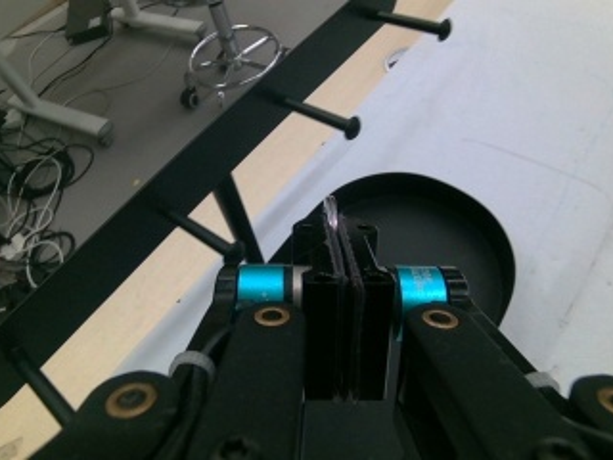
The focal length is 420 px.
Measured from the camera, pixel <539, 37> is 17.6 inches away.
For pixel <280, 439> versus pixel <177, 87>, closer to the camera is pixel <280, 439>.
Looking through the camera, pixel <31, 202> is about 52.3 inches away.
